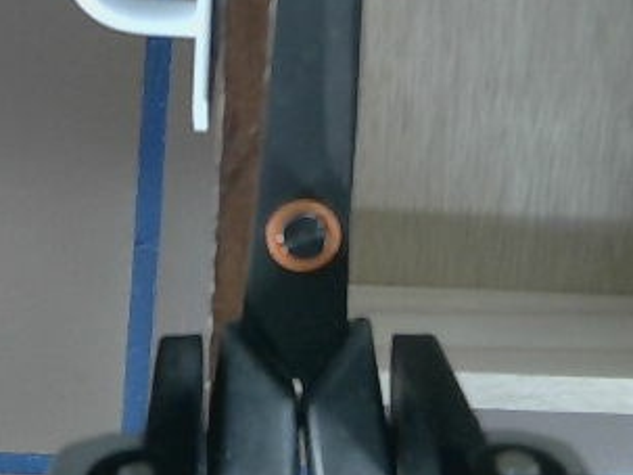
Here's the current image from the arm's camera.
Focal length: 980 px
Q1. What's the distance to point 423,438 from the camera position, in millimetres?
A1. about 133 millimetres

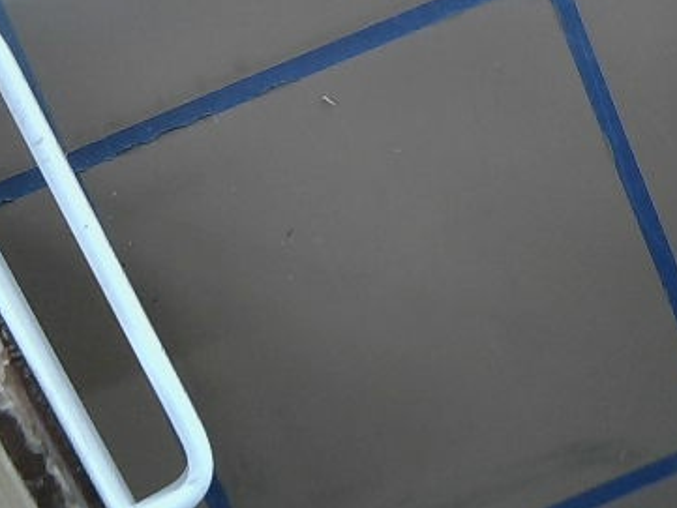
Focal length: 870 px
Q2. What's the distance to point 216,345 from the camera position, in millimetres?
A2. about 397 millimetres

